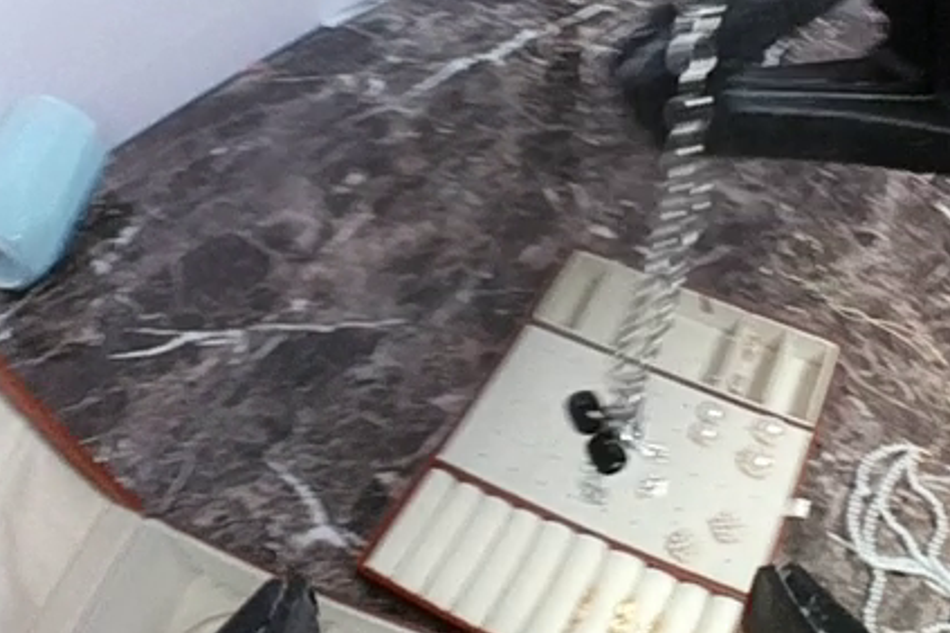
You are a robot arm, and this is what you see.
From the viewpoint of someone looking out from the camera, is the pale blue cup on their left or right?
Left.
From the camera's view, to sweep the pale blue cup away from the gripper, do you sweep to the left?
Yes.
Suppose I mirror this picture across its horizontal axis. Would the jewelry case at (5, 600) then appear on the right or left?
Left.
